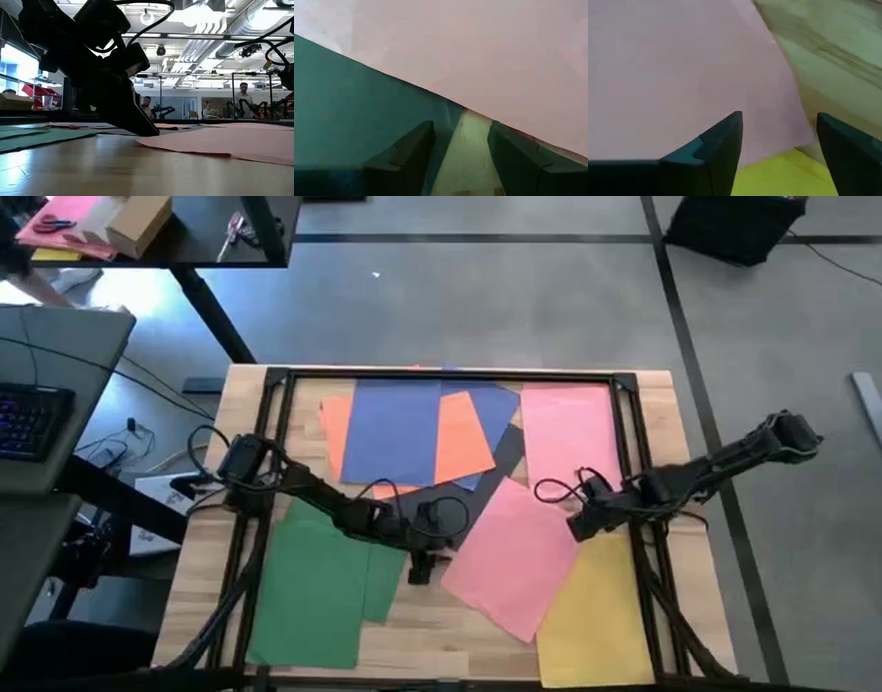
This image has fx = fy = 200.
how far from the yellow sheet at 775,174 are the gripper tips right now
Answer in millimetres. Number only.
48

